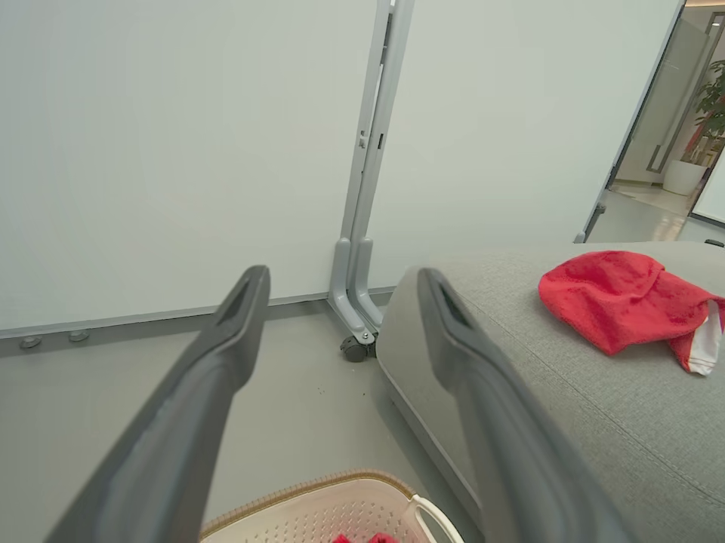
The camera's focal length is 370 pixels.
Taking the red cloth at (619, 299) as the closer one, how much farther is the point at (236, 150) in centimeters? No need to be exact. Around 24 centimetres
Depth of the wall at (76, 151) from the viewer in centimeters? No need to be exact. Around 57 centimetres
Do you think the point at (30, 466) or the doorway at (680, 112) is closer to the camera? The point at (30, 466)
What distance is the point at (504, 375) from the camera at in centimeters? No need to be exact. Around 8 centimetres
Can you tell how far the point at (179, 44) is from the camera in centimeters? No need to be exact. Around 57 centimetres
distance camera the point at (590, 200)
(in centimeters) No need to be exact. Around 137 centimetres
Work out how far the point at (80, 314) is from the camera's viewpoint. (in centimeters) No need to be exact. Around 69 centimetres
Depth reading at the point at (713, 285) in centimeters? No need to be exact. Around 70 centimetres
